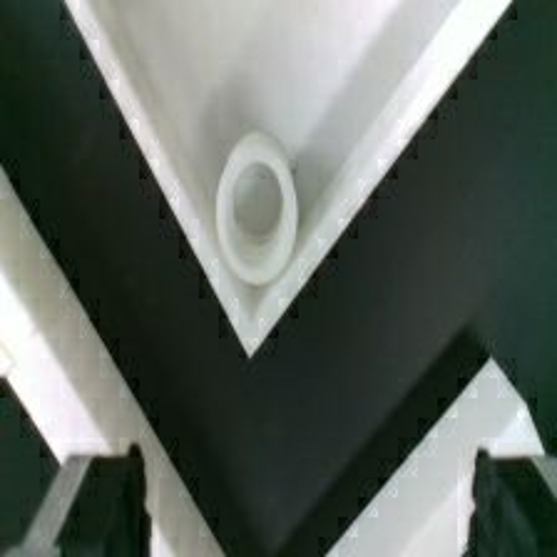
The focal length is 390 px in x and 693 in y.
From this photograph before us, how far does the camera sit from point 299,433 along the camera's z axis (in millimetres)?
202

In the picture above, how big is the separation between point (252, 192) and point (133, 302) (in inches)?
2.57

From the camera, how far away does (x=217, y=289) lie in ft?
0.491

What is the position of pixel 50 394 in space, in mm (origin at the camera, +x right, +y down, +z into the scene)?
(-101, 29, 172)

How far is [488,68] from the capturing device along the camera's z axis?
175 millimetres

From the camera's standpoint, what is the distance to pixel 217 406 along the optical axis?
0.198 m

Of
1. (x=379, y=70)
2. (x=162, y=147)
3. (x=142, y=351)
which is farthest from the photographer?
(x=142, y=351)

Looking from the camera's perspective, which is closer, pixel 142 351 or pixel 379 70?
pixel 379 70

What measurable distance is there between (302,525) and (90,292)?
0.414 feet

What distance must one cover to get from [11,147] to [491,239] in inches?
8.69

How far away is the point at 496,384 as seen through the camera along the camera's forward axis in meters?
0.192

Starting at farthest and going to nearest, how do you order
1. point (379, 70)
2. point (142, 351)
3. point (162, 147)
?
point (142, 351) > point (379, 70) > point (162, 147)

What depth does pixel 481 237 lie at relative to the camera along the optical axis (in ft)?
0.616

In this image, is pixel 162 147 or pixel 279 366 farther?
pixel 279 366

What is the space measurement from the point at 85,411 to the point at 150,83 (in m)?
0.086

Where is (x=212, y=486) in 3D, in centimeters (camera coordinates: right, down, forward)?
(-3.7, 6.2, 20.6)

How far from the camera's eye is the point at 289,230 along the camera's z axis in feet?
0.499

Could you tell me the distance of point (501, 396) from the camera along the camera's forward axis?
0.189 m

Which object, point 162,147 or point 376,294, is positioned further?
point 376,294

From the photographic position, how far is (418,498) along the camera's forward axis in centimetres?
19.1

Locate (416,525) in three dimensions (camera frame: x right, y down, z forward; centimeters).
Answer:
(6.4, 6.8, 18.9)

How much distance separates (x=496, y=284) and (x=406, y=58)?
0.257 ft

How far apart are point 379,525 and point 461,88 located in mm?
124
